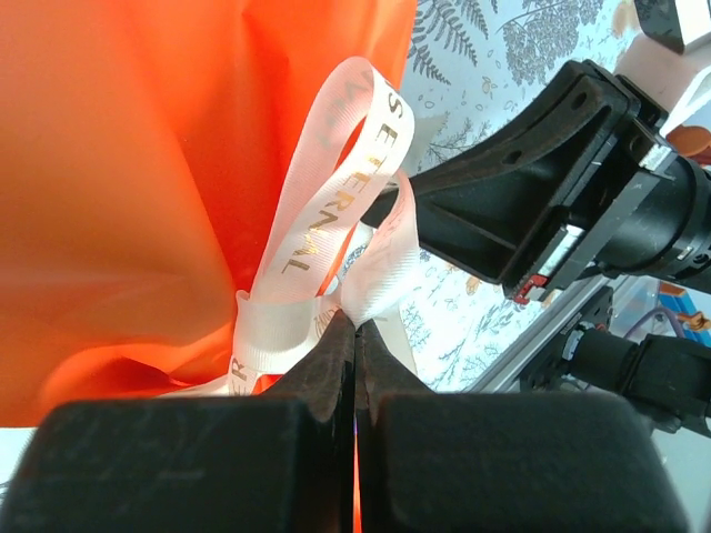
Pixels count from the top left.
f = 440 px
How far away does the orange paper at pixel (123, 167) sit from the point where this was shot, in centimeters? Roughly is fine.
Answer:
It's about 14 cm away.
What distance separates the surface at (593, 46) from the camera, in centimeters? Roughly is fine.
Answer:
About 38 cm from the camera.
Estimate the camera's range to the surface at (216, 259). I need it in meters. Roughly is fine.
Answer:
Approximately 0.17 m.
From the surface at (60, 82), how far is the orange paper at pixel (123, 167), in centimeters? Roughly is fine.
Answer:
They're about 3 cm apart.
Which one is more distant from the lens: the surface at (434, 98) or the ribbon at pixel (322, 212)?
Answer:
The surface at (434, 98) is the more distant one.
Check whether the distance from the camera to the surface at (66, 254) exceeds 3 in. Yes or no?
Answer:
Yes
